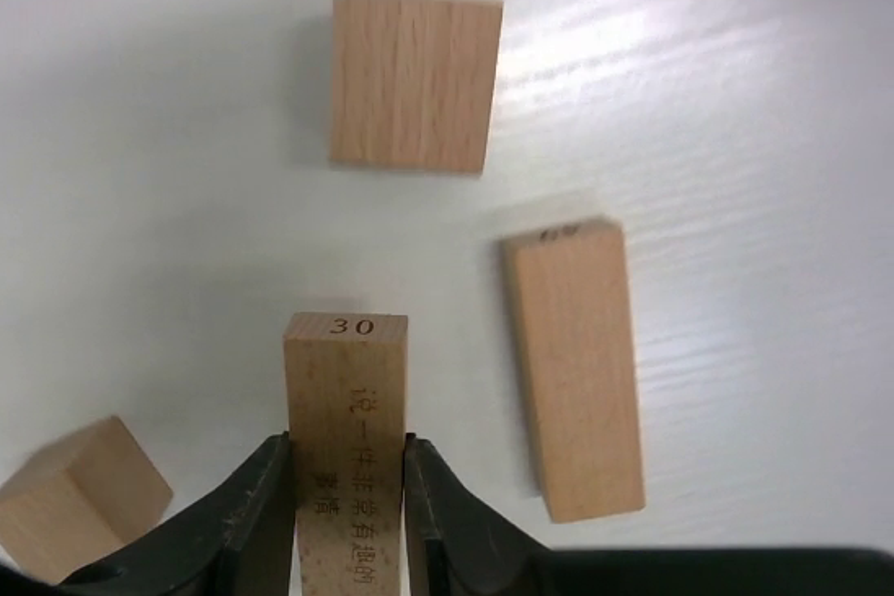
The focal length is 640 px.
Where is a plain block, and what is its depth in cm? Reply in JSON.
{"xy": [413, 53], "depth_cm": 11.1}
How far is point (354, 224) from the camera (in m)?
0.152
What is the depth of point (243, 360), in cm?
16.7
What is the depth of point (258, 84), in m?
0.141
